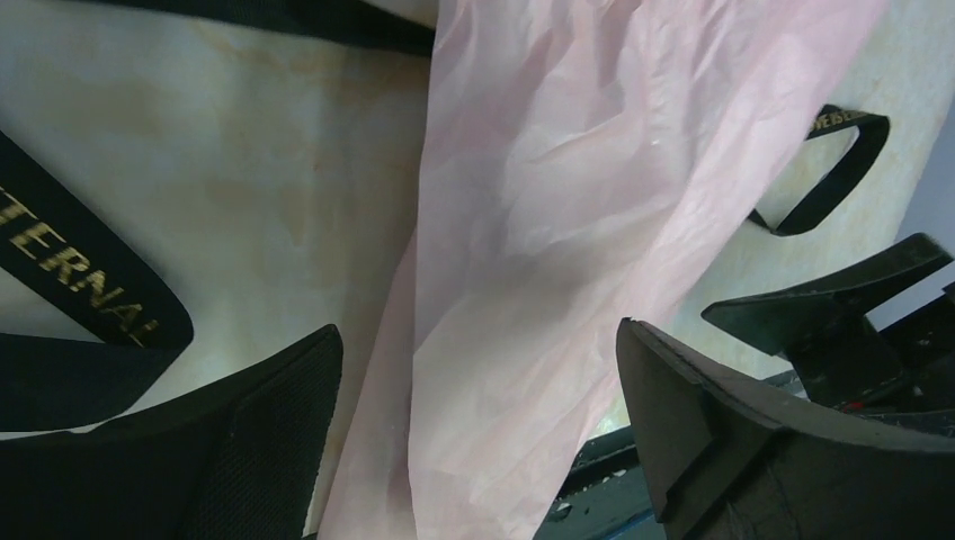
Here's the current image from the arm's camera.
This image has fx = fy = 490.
Which side would I find the black gold-lettered ribbon located at [837, 118] on relative to my fingers, left or right?
A. left B. right
Answer: B
Which side would I find the pink paper located at [622, 111] on relative to my fingers, left or right?
A. right B. left
Answer: A
Tell me how much farther the gripper must advance to line up with the black gold-lettered ribbon located at [837, 118].
A. 6 inches B. 18 inches C. 3 inches D. 10 inches
Answer: D
